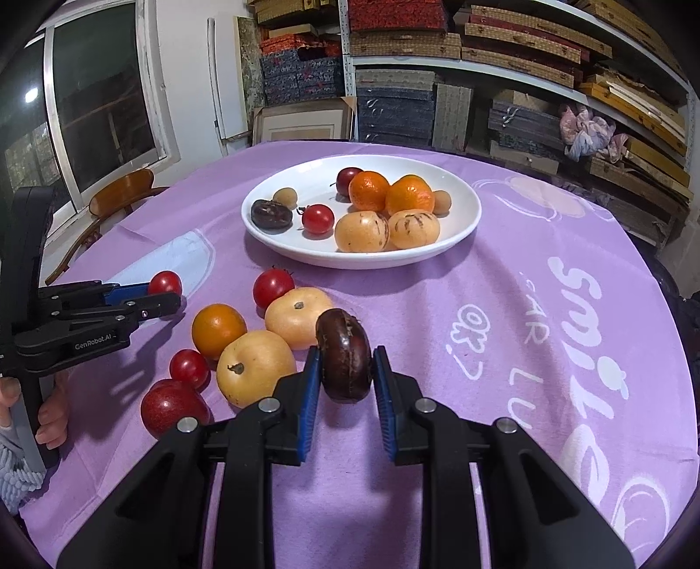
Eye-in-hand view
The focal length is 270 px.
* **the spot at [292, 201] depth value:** 29.9 centimeters.
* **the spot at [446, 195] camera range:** 26.5 centimeters.
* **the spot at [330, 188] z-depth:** 34.2 centimeters.
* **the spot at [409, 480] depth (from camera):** 10.8 centimeters.
